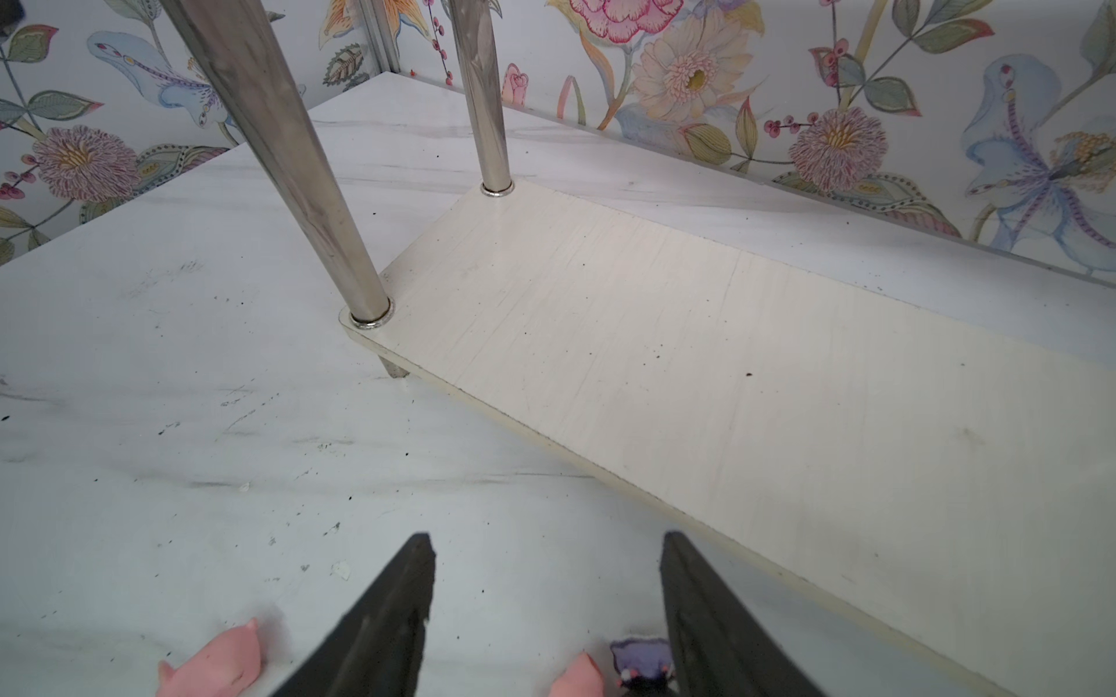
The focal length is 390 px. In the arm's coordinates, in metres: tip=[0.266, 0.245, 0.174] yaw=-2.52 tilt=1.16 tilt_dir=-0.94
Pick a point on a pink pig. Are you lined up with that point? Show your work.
Pink pig: pixel (222, 669)
Where the gripper would land if it went straight down: (547, 621)
Gap right in the image ≈ -0.158 m
Gap up in the image ≈ -0.020 m
Image right, in the arm's axes = (cos(yaw), sin(yaw)) = (cos(-2.52), sin(-2.52)) = (-0.813, -0.582)
Image up, in the arm's axes = (-sin(yaw), cos(yaw)) = (0.582, -0.813)
Move = gap right × image right + gap up × image up = -0.158 × (-0.813, -0.582) + (-0.020) × (0.582, -0.813) = (0.117, 0.108) m
Goal = tip + move = (0.266, 0.245) + (0.117, 0.108) = (0.383, 0.353) m
Length of the move = √(0.117² + 0.108²) = 0.159 m
Lined up (within 0.02 m)? 0.159 ≥ 0.02, so no
